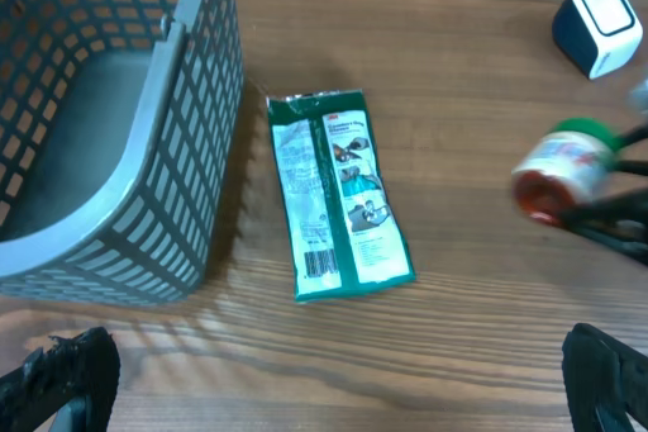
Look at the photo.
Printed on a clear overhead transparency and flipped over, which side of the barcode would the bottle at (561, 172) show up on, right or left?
left
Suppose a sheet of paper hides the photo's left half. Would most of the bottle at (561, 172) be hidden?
no
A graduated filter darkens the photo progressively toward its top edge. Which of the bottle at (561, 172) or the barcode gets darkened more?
the bottle
